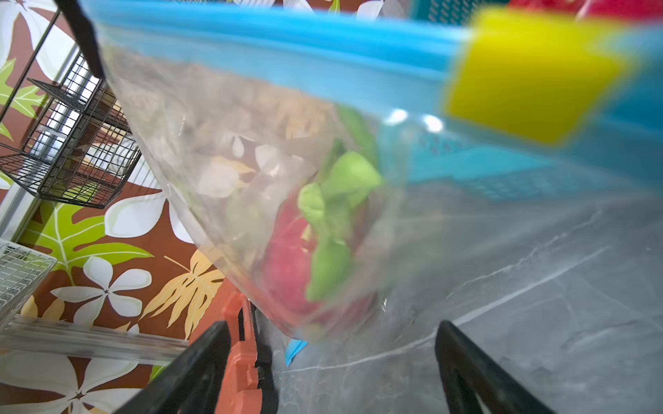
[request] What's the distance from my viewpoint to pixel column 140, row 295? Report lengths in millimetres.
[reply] about 506mm
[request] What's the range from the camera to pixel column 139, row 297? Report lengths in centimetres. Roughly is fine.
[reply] about 50cm
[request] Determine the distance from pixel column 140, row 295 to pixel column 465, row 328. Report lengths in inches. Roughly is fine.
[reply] about 24in
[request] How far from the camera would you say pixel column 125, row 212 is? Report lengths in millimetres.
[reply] about 462mm
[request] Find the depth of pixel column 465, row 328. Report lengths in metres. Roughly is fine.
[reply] about 0.18m
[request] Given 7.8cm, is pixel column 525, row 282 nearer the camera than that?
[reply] nope
